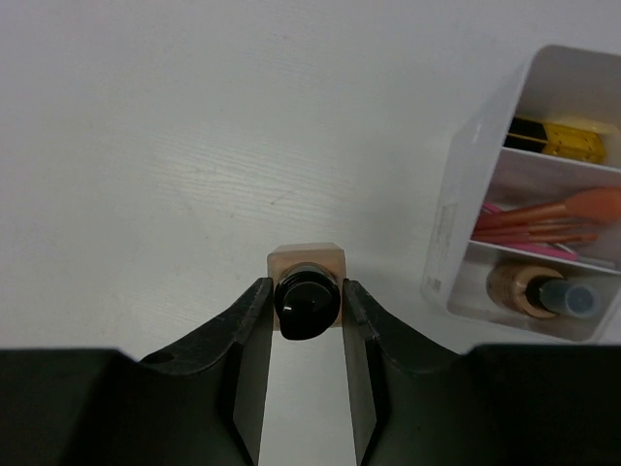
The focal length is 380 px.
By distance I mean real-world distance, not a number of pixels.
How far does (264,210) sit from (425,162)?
138mm

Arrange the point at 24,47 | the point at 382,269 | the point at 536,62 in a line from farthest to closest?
the point at 24,47, the point at 382,269, the point at 536,62

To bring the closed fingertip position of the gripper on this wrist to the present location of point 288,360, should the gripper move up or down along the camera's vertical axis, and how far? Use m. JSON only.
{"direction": "down", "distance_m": 0.085}

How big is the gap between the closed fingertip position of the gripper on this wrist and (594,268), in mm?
177

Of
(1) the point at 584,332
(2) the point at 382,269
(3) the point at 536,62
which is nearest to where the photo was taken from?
(3) the point at 536,62

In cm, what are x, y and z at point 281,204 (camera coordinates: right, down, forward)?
(-2.1, -2.2, 31.7)

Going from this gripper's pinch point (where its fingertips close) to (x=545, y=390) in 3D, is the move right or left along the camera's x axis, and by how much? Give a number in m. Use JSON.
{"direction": "right", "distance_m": 0.019}

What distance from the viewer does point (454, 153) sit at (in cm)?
29.0

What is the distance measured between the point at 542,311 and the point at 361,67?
227 millimetres

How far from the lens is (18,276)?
12.98 inches

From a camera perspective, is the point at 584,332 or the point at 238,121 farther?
the point at 238,121

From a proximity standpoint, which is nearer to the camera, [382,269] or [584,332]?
[584,332]

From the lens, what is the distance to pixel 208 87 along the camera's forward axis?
323mm

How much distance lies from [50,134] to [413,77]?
1.035 feet

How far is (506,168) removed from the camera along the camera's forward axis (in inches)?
8.96

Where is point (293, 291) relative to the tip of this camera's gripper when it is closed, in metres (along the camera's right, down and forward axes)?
(-0.005, -0.001, -0.021)

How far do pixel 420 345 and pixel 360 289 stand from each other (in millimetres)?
45

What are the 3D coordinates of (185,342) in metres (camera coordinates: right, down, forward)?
(-0.027, 0.024, 0.084)

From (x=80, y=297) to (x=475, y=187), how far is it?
12.66 inches

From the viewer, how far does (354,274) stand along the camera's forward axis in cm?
31.3

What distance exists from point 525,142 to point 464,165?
4.2 cm

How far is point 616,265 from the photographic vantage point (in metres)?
0.213

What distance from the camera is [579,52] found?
17.8 cm

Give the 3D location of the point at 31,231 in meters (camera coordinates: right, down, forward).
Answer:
(-0.240, 0.000, 0.330)

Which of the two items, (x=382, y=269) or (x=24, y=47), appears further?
(x=24, y=47)

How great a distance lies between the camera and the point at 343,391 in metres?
0.311

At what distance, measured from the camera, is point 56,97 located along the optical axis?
1.087ft
